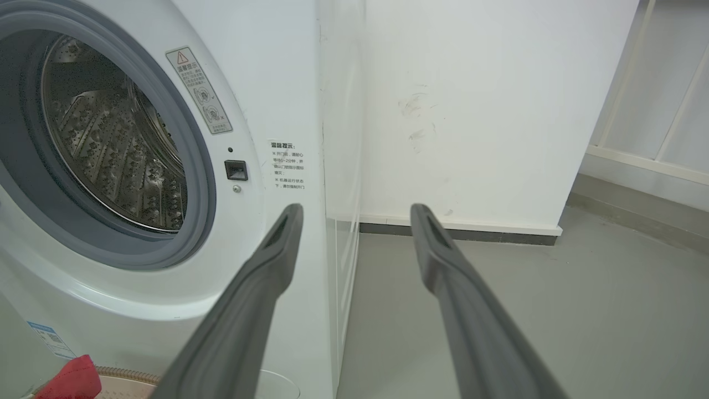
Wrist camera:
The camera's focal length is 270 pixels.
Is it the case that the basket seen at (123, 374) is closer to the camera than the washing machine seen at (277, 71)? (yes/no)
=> no
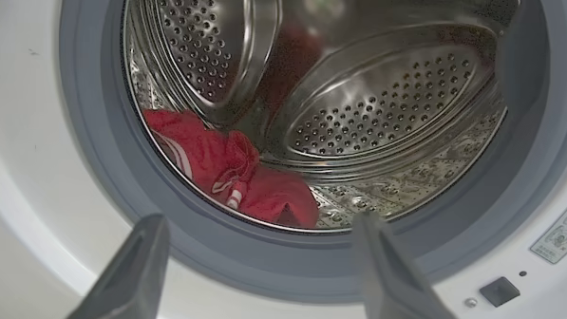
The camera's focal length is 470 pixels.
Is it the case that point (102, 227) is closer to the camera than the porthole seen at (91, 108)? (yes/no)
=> no
